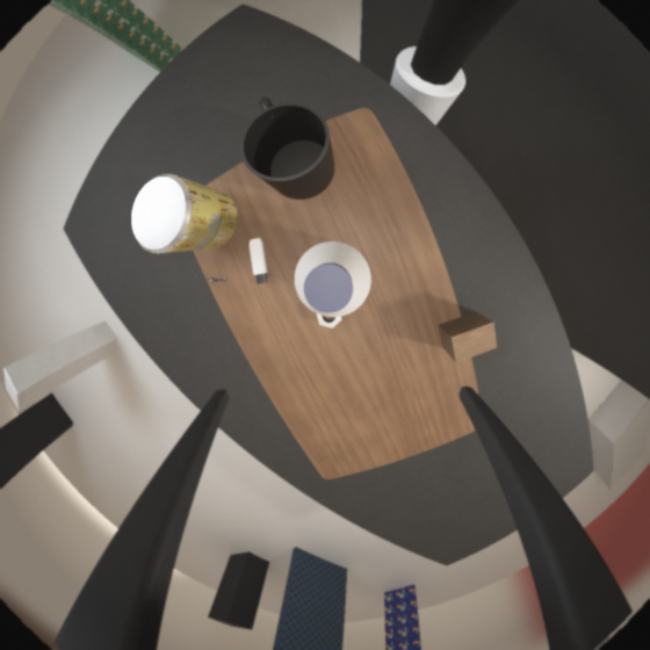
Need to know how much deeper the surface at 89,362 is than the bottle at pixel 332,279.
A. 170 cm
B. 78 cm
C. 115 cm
B. 78 cm
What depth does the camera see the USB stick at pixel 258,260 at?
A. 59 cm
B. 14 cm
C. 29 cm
C. 29 cm
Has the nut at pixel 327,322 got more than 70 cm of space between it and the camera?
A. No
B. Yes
A. No
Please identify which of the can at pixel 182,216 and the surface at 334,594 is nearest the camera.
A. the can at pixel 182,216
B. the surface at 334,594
A. the can at pixel 182,216
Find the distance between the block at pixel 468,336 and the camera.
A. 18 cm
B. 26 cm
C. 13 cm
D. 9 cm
B. 26 cm
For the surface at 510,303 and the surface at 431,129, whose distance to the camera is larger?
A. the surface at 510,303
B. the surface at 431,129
A. the surface at 510,303
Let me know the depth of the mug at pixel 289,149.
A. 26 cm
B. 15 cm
A. 26 cm
